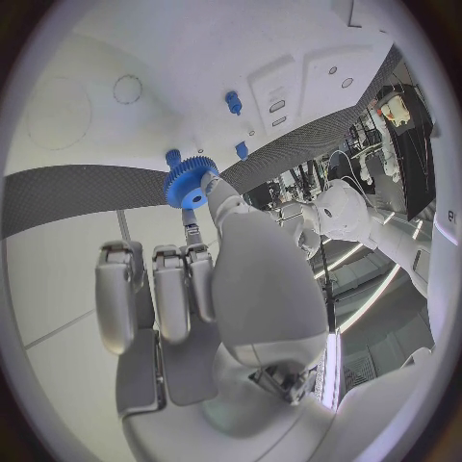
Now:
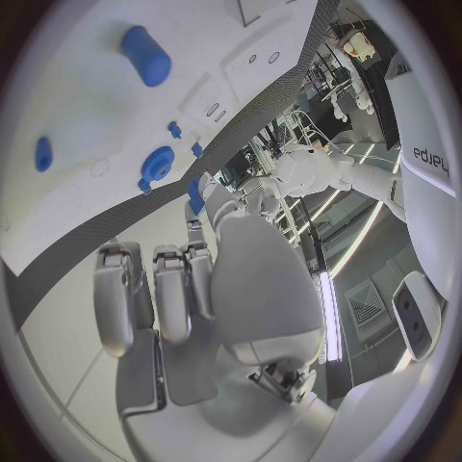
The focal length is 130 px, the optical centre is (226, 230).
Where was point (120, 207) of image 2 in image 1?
[137, 174]
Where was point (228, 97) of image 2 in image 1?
[295, 102]
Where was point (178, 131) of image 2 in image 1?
[238, 105]
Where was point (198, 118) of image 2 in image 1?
[260, 108]
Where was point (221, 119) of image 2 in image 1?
[278, 127]
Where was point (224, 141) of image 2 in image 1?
[265, 159]
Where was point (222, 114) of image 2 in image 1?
[282, 120]
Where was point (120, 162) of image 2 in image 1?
[156, 103]
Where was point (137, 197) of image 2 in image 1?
[159, 174]
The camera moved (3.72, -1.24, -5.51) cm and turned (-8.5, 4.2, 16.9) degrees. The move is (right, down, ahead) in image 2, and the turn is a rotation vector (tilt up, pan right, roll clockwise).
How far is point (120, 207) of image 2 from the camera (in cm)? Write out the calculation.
Match in image 1: (137, 174)
Lens distortion: too large to triangulate
Estimated depth ≈ 20.8 cm
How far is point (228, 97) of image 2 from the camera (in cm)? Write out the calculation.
Match in image 1: (295, 102)
Lens distortion: too large to triangulate
Estimated depth ≈ 17.3 cm
